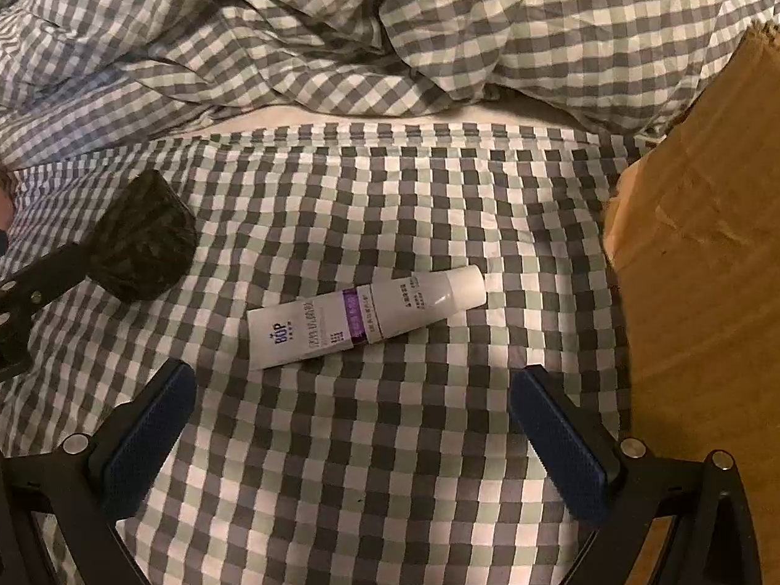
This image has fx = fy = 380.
the white tube near (341, 320), width
[cm]
-> 2.7 cm
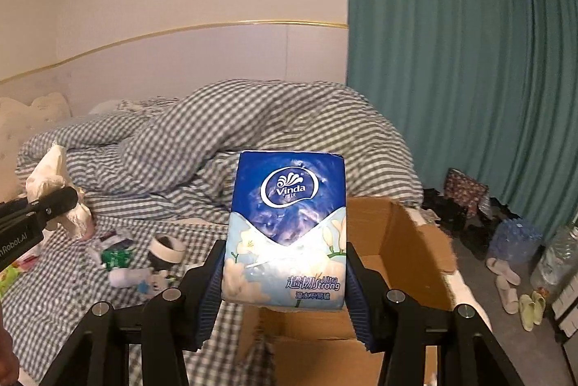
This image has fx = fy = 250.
the blue tissue pack near (287, 236), width
(1) 19.6 cm (2) 9.9 cm (3) 5.1 cm (4) 38.5 cm
-> 3
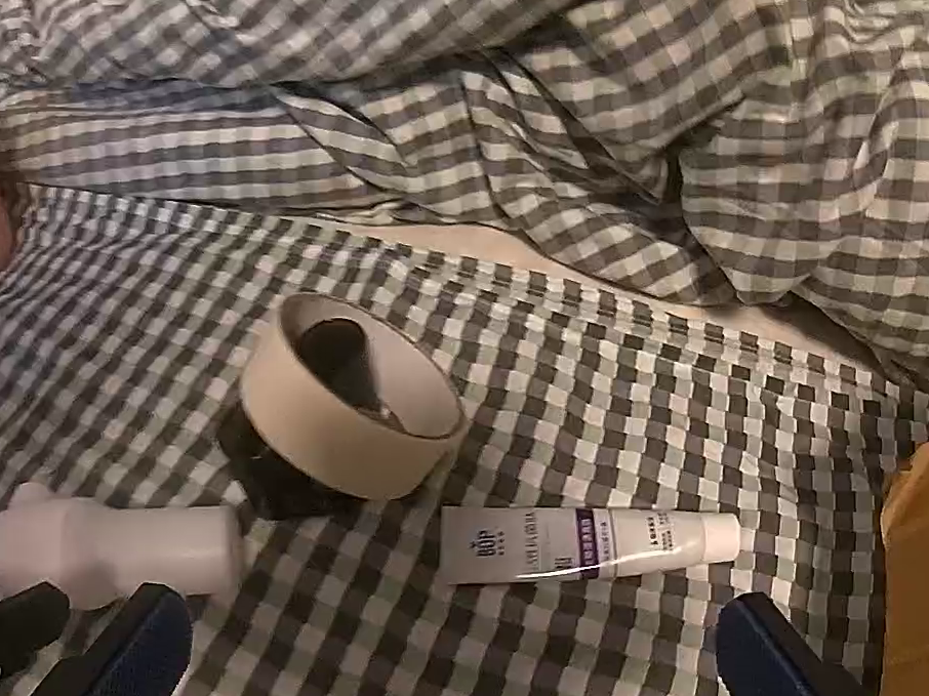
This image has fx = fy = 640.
the tape roll near (367, 431), width
(1) 7.6 cm (2) 15.1 cm
-> 1
